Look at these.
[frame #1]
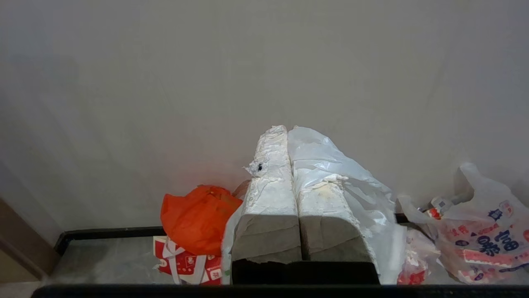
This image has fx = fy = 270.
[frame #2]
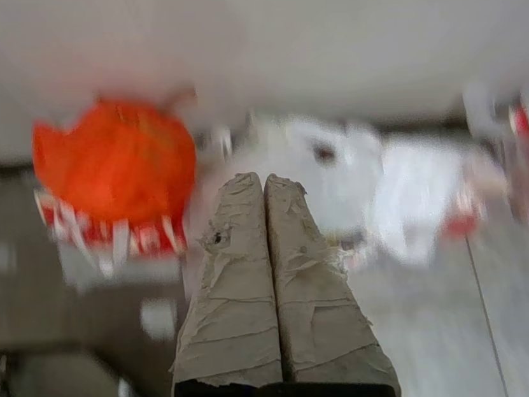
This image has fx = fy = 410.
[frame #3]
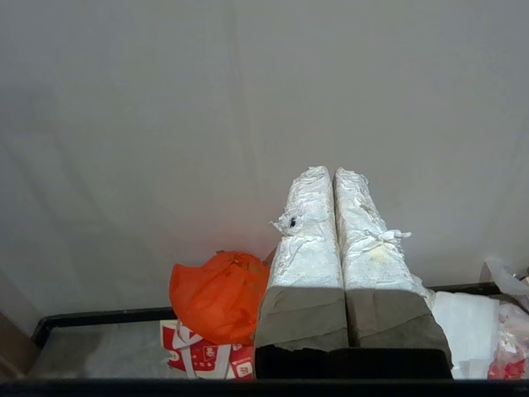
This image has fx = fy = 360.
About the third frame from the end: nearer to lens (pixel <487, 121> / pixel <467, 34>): pixel <467, 34>
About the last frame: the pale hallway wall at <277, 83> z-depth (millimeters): 590
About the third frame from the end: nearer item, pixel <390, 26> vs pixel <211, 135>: pixel <390, 26>
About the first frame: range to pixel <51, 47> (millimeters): 553
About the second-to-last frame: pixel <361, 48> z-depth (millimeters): 644
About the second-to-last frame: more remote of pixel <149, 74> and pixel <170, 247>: pixel <170, 247>
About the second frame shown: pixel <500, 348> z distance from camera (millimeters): 803
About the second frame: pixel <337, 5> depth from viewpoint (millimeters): 554
